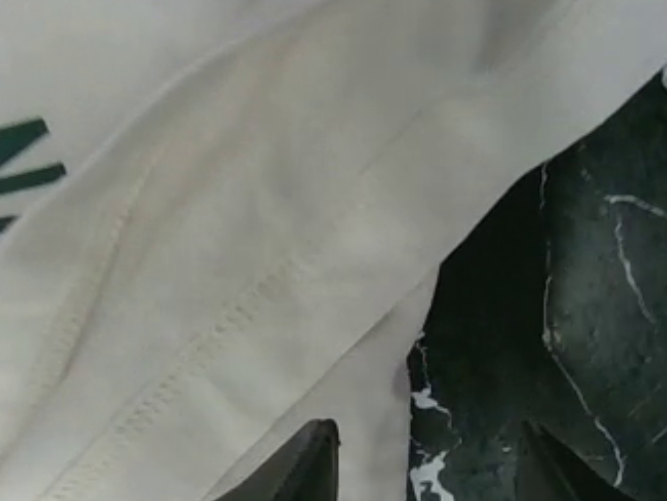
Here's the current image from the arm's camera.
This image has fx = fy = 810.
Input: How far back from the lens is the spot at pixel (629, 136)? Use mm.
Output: The spot at pixel (629, 136) lies at roughly 175mm from the camera.
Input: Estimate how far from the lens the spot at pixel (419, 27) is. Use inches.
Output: The spot at pixel (419, 27) has a depth from the camera of 6.7in.
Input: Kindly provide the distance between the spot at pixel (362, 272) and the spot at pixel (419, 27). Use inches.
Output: A string stretched from the spot at pixel (362, 272) to the spot at pixel (419, 27) would measure 2.1in.
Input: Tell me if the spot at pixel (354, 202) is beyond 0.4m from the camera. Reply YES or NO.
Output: NO
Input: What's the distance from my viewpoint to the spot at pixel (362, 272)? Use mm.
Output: The spot at pixel (362, 272) lies at roughly 179mm from the camera.
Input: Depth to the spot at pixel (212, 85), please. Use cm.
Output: From the lens, the spot at pixel (212, 85) is about 17.8cm away.
